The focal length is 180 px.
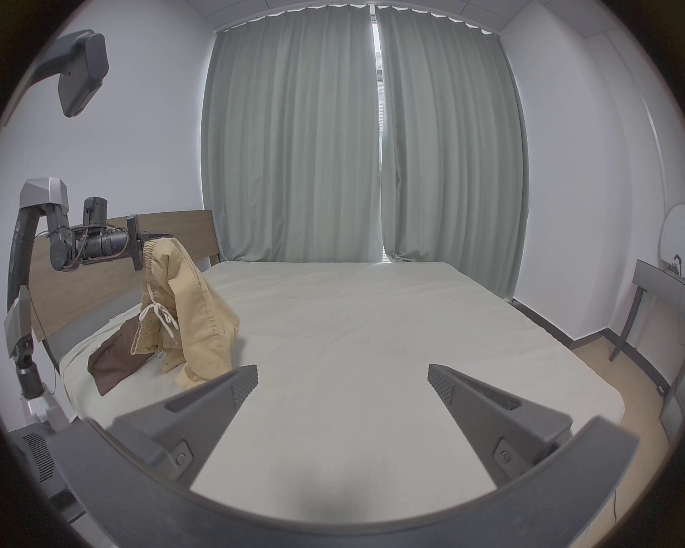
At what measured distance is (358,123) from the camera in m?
1.132

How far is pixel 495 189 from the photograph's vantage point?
1149 millimetres

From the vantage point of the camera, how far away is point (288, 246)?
1472mm

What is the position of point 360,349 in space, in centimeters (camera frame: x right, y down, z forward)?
(5.1, 21.4, 50.8)

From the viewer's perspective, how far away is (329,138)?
1.179 meters

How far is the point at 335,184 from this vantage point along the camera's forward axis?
1.298 meters

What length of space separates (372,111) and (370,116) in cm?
4.6

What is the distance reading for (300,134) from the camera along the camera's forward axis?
1.171 m

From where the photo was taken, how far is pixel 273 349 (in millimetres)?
506

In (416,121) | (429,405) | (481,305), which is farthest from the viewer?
(416,121)

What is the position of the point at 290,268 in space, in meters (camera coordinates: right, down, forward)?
(-0.369, -0.043, 1.298)

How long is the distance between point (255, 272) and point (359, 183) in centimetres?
98.4

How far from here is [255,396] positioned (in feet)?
1.139

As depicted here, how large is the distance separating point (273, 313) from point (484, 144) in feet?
6.181

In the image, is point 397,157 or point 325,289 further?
point 397,157

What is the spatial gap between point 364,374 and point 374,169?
132.1cm

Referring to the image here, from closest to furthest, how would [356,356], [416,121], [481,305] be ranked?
1. [356,356]
2. [481,305]
3. [416,121]

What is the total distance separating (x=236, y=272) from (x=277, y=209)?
0.585m

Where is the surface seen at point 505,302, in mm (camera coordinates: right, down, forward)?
(807, 138, 727)

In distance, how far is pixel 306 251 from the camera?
4.910 feet

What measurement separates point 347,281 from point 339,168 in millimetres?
850

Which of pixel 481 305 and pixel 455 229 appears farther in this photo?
pixel 455 229

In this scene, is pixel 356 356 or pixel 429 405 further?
pixel 356 356
